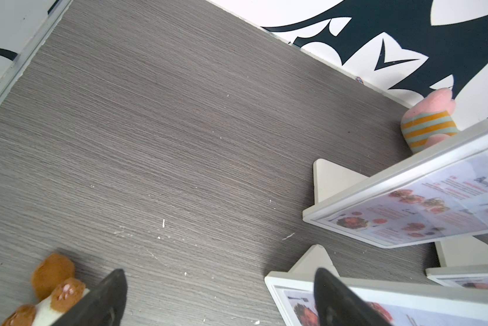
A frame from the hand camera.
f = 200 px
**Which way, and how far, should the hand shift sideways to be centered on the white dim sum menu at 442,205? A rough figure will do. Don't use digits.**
right: twenty-four centimetres

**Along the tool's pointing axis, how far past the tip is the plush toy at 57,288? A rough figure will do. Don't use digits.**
six centimetres

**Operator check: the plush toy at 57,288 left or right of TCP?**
left

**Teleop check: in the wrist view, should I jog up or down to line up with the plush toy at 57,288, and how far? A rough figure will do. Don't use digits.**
down: ten centimetres

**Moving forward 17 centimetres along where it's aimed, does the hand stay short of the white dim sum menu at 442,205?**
no

